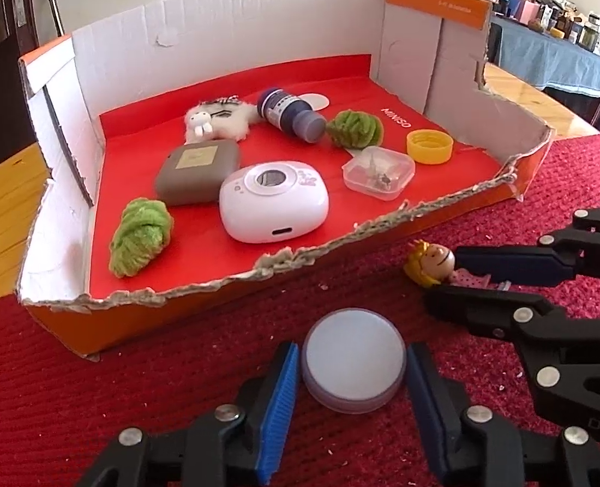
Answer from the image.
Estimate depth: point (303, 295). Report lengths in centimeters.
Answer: Looks like 14.5 cm.
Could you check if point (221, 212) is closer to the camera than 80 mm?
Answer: No
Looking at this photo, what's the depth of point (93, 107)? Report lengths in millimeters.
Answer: Depth: 223 mm.
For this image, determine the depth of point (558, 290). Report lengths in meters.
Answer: The depth is 0.137 m.
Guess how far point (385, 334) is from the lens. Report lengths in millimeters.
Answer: Roughly 117 mm.
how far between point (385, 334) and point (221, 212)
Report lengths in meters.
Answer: It's about 0.089 m.
